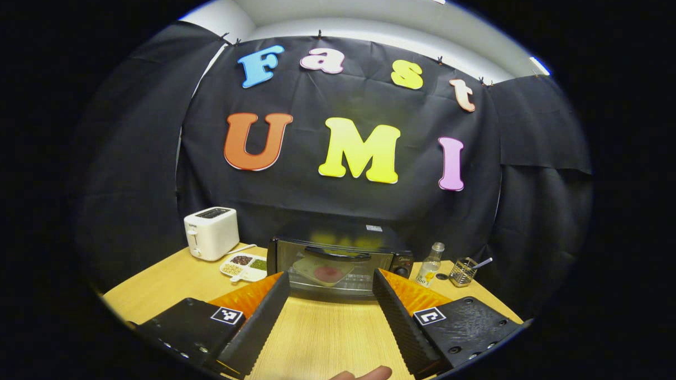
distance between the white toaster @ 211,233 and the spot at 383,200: 27 in.
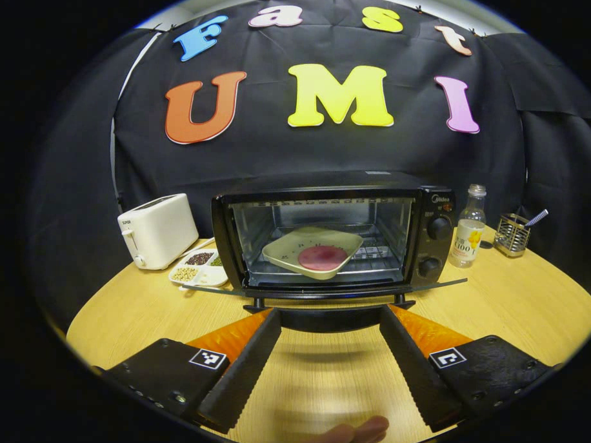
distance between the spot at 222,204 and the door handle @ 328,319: 8 in.
